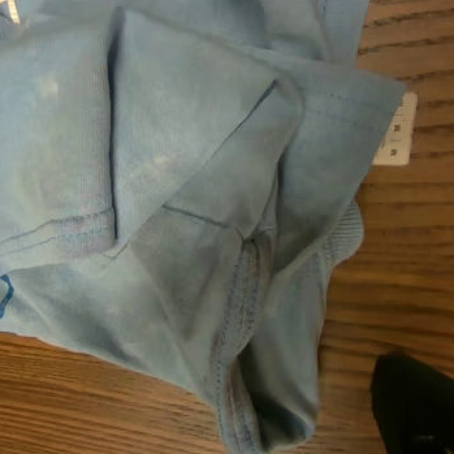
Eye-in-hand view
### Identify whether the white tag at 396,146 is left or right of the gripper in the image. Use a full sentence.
Aligning the TCP with the white tag at 396,146 requires a shift to the right.

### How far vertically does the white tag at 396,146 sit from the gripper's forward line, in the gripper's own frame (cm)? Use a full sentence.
In the tool frame, the up-or-down offset from the tool line to the white tag at 396,146 is 3.1 centimetres up.

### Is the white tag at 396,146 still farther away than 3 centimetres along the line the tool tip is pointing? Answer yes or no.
Yes.

